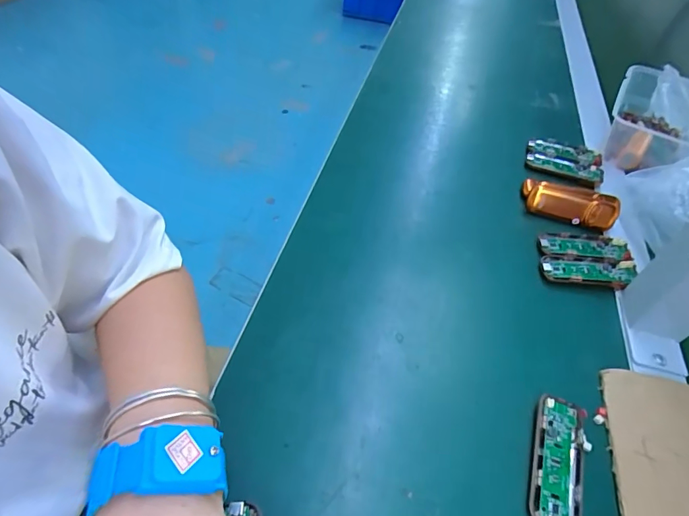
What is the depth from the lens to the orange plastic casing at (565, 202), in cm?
41.9
